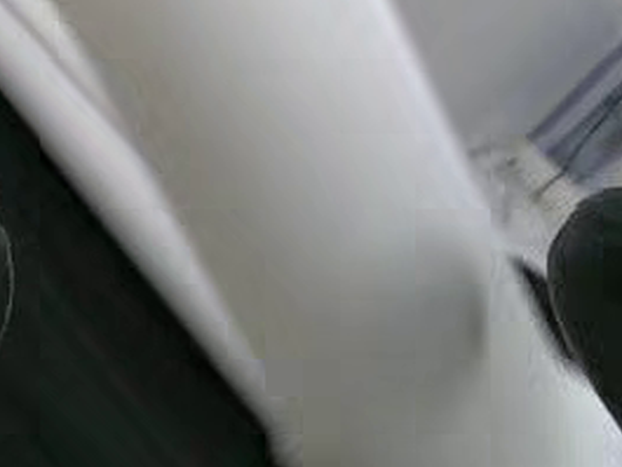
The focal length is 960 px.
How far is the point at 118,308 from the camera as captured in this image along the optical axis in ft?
1.25

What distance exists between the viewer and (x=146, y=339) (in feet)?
1.25

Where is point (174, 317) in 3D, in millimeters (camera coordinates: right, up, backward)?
(-58, -35, -402)

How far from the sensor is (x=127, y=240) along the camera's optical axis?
400 mm

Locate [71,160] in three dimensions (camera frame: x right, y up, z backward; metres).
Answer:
(-0.104, 0.032, -0.408)

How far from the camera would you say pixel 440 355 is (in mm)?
101

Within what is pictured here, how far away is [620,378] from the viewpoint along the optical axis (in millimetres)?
92

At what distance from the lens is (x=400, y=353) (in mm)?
100

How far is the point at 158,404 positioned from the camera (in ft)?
1.18

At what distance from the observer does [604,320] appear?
9.5 centimetres

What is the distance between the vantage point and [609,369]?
0.09 m
